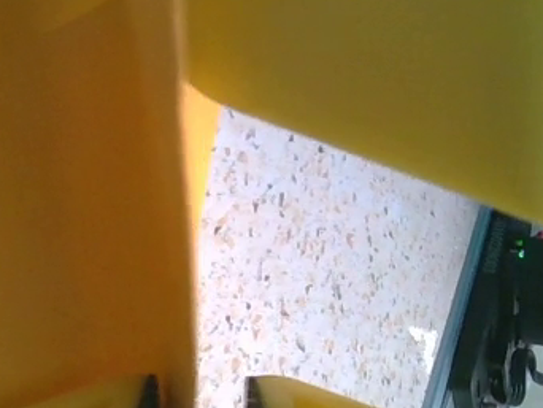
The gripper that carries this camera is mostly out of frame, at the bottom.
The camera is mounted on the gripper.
Q: do i go right to grab the folded paper located at <34, 180>? Write 1 for yes and 0 for no.
A: 0
Q: Depth estimate for the folded paper located at <34, 180>, please. A rough figure will do.
A: 8 centimeters from the camera.
